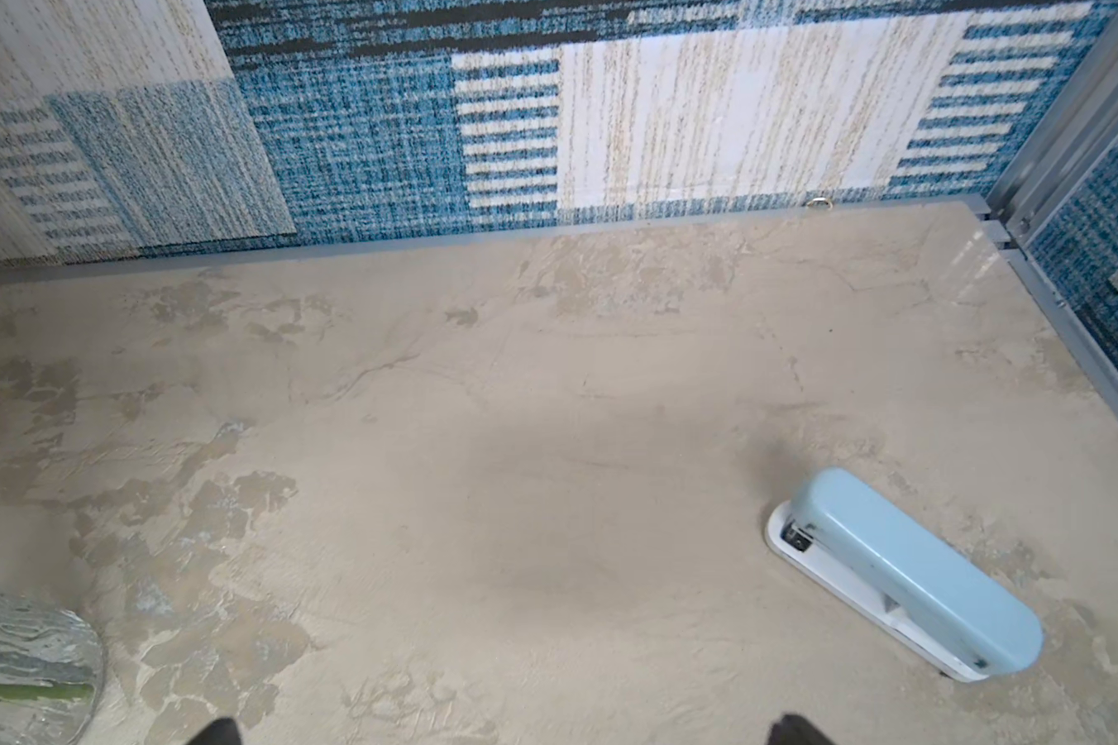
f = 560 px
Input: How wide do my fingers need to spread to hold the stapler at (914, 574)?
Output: 4.7 cm
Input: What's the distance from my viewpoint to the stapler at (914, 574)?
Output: 23.7 cm
